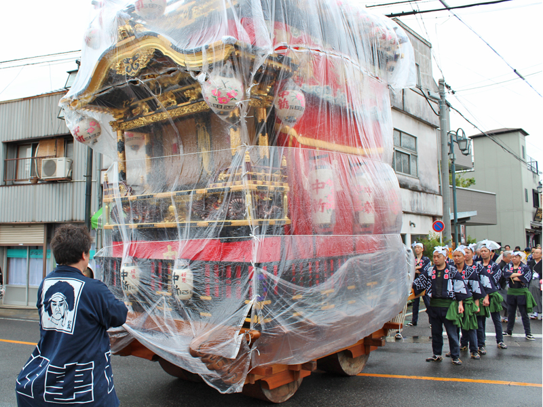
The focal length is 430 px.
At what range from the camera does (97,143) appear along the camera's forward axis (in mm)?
6293

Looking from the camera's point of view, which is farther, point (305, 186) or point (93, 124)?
point (93, 124)

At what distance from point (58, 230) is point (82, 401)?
104 cm

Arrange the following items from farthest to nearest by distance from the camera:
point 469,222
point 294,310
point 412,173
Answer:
point 469,222 → point 412,173 → point 294,310

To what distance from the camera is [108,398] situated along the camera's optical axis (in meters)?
2.59

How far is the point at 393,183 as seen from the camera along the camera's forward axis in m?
5.75

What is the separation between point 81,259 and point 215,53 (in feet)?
8.13

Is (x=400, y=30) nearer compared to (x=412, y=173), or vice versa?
(x=400, y=30)

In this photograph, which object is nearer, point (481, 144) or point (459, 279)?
point (459, 279)

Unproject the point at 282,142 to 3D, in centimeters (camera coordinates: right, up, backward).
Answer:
(13, 71, -501)

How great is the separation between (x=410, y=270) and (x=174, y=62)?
4.13 meters

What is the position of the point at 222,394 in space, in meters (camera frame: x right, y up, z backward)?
(-0.55, -2.14, -4.79)

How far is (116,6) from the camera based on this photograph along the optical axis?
5.38 m

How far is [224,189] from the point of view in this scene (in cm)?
431

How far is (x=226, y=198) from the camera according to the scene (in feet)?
14.0

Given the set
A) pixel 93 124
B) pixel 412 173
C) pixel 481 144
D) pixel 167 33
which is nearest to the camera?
pixel 167 33

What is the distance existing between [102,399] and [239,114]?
2.95m

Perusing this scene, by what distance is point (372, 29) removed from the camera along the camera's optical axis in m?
5.77

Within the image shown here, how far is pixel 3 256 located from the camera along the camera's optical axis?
14.2 m

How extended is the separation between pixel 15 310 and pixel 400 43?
13.2 metres

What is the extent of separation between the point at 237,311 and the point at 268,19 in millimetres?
3022

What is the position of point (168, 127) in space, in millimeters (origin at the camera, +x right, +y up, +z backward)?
(-1413, 1049, -5875)

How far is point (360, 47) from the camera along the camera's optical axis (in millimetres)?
5512
